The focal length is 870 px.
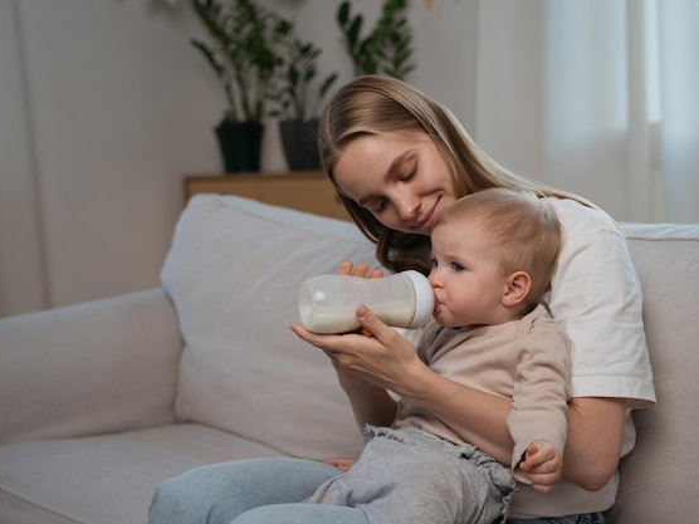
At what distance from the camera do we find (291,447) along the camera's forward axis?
66.2 inches

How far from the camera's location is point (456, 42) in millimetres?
2836

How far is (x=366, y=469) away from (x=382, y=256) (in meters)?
0.46

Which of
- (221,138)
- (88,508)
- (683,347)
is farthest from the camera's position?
(221,138)

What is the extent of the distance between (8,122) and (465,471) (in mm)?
2448

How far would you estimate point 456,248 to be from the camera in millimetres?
1094

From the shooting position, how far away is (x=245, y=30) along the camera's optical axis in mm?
3471

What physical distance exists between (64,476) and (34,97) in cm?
187

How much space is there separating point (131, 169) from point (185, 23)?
0.65 metres

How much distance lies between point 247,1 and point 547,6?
4.50ft

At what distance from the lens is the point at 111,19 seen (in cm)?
328

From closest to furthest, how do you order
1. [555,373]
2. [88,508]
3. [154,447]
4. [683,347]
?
[555,373] < [683,347] < [88,508] < [154,447]

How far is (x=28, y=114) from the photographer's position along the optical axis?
3.04 m

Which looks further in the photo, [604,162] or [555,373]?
[604,162]

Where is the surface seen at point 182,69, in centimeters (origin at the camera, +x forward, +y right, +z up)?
(356, -68, 78)

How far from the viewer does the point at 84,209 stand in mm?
3242

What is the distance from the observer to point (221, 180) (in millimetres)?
3249

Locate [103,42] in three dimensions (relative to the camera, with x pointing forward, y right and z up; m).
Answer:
(3.26, -0.92, 0.82)

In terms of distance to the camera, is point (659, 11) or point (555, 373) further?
point (659, 11)

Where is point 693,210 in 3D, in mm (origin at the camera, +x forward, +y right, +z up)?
(2021, 804, 121)

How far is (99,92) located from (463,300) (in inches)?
99.3

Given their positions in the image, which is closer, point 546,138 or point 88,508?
point 88,508

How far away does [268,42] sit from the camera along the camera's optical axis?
11.1ft
